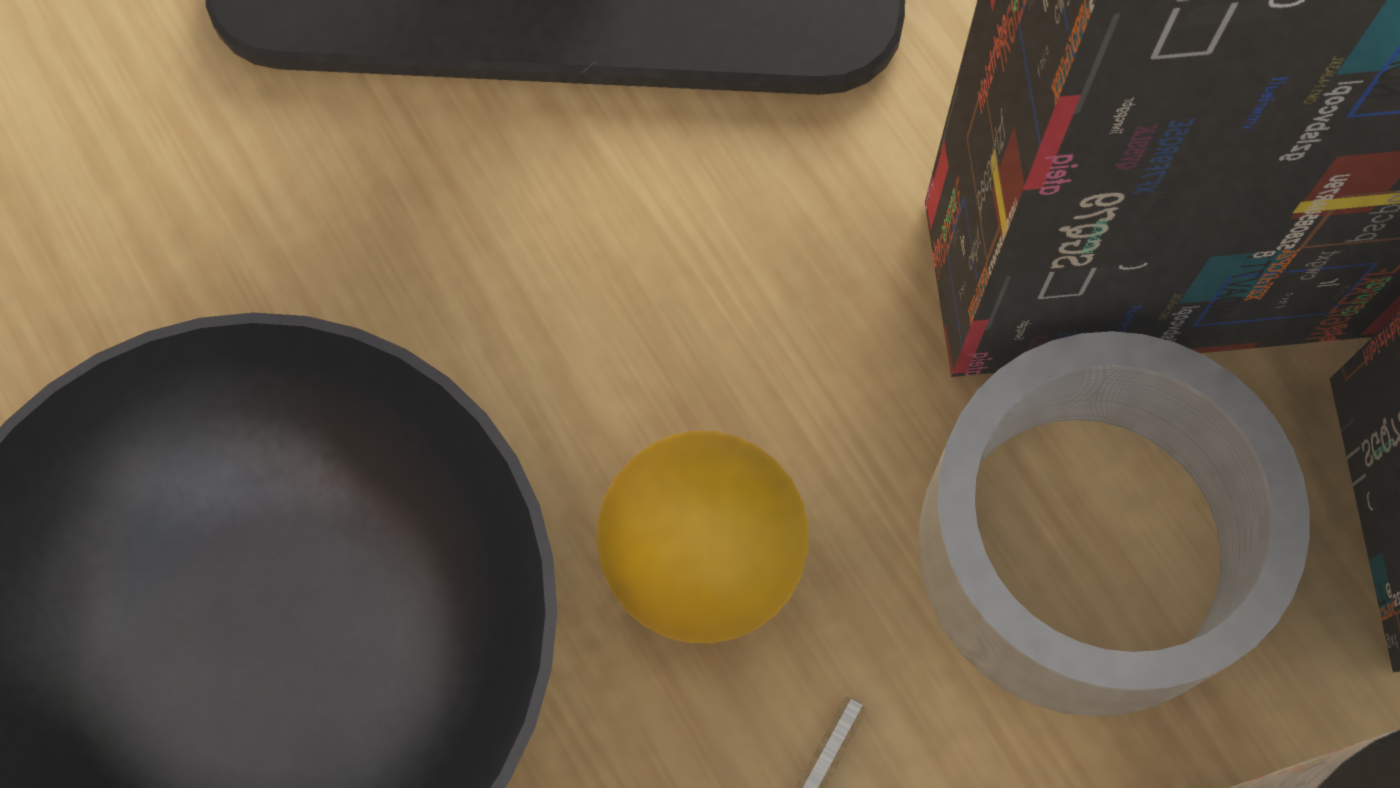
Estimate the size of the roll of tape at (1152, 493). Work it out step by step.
Real span: about 10.3 cm
Edges: (938, 619), (1276, 421)
Apparent span = sqrt((1276 - 938)^2 + (619 - 421)^2) = 392 px
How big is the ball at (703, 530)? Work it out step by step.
Real span: about 5.5 cm
Edges: (703, 431), (703, 642)
Apparent span = 642 - 431 = 211 px
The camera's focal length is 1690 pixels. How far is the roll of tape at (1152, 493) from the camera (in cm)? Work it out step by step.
Distance = focal length * real span / apparent span = 1690 * 10.3 / 392 = 44.4 cm
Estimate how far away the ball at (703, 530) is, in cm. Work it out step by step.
Distance = focal length * real span / apparent span = 1690 * 5.5 / 211 = 44.1 cm
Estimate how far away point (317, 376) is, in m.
0.467
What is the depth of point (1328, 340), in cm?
49.8
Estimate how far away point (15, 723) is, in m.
0.446
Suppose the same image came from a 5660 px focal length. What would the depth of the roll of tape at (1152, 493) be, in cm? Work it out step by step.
Distance = focal length * real span / apparent span = 5660 * 10.3 / 392 = 148.7 cm
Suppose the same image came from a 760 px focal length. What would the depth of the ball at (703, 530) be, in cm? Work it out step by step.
Distance = focal length * real span / apparent span = 760 * 5.5 / 211 = 19.8 cm
